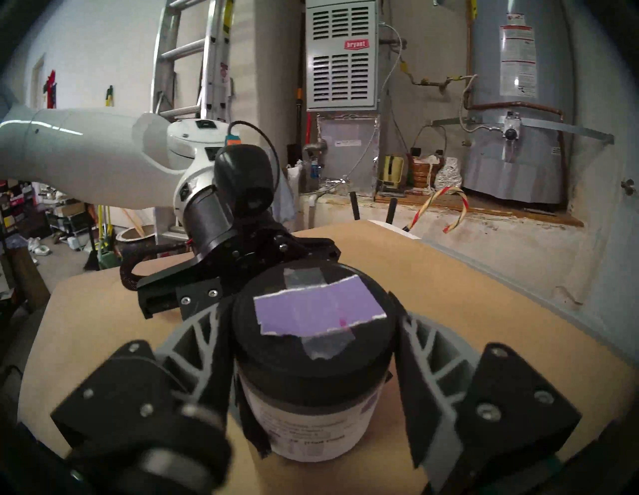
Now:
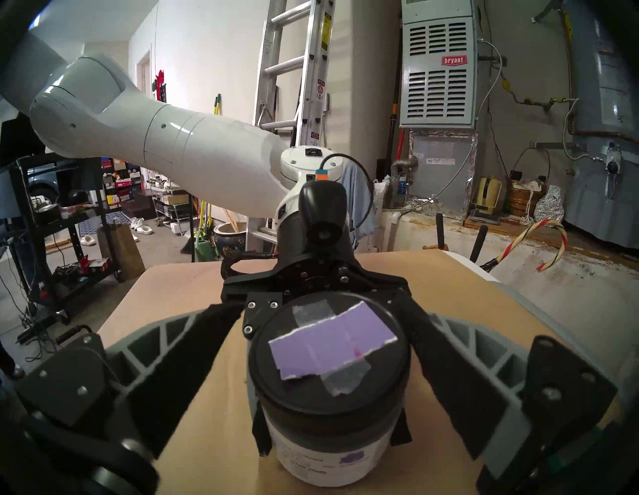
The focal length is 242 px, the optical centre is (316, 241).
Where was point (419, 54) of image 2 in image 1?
[323, 38]
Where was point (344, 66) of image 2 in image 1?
[248, 50]
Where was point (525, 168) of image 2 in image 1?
[423, 144]
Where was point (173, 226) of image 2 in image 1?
[71, 241]
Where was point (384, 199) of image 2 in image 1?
[299, 183]
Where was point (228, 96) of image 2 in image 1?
[122, 88]
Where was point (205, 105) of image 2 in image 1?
[96, 101]
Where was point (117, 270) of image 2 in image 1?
[24, 299]
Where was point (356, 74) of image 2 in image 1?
[260, 58]
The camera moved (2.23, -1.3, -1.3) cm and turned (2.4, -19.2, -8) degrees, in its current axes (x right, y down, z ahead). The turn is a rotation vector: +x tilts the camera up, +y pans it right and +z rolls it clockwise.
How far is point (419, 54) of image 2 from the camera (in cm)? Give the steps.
In image 1: (323, 38)
Lens distortion: too large to triangulate
Estimated depth ≈ 101.5 cm
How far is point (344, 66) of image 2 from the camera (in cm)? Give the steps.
In image 1: (248, 50)
Lens distortion: too large to triangulate
Estimated depth ≈ 123.9 cm
